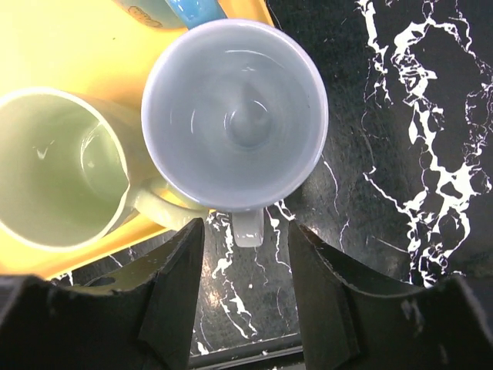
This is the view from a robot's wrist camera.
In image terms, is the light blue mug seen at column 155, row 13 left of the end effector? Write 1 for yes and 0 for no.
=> 1
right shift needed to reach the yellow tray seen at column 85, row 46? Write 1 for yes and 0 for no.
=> 0
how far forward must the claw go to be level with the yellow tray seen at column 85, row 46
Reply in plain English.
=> 151 mm.
